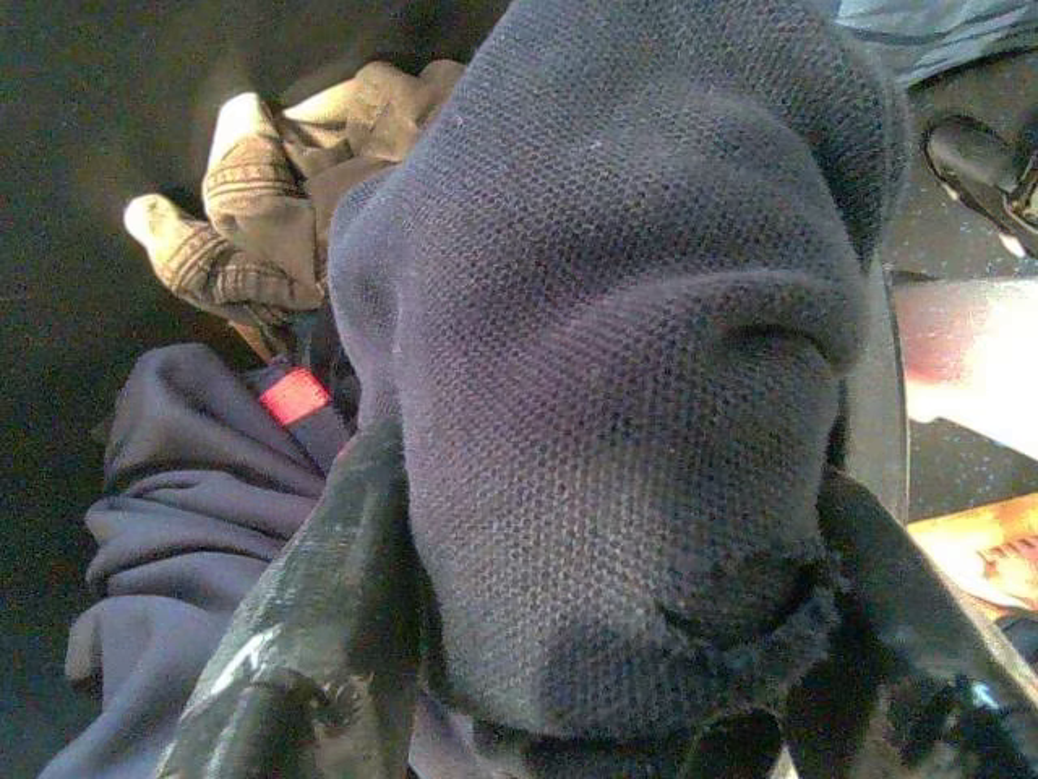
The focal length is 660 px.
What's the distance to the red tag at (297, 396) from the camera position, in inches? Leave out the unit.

8.5

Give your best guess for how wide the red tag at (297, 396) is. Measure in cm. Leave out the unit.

1.9

